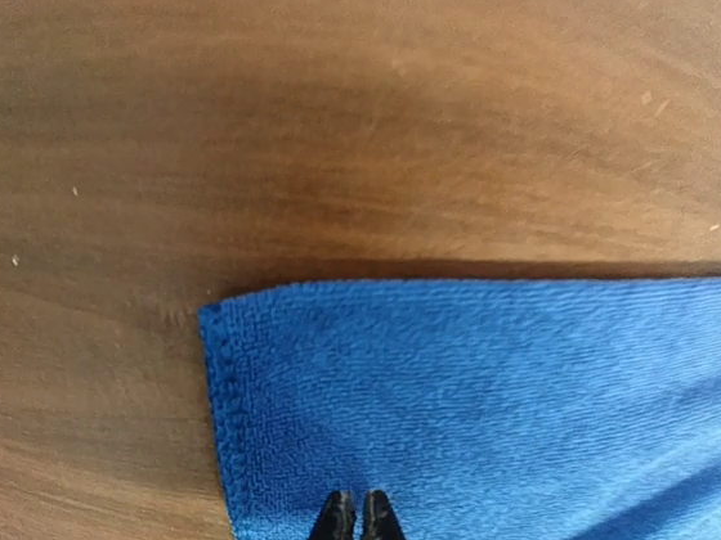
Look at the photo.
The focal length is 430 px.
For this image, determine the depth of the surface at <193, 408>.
3.8 inches
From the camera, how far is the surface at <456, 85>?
3.5 inches
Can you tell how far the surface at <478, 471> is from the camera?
4.1 inches
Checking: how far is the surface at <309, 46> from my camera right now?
3.4 inches
